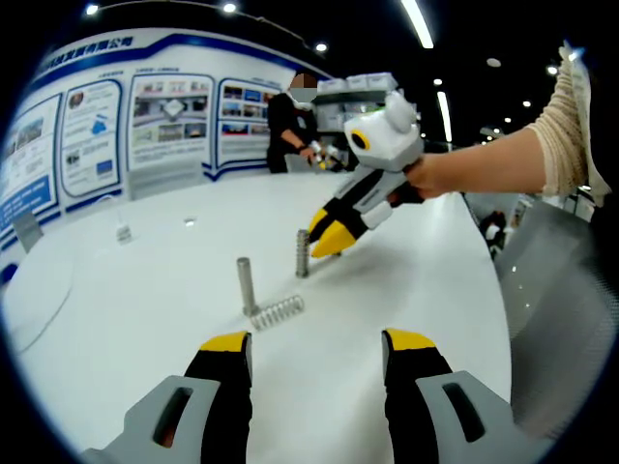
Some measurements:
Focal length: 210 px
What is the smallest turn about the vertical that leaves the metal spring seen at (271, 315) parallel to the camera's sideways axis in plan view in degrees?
About 40 deg.
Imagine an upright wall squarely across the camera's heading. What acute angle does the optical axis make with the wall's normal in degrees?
About 22 deg.
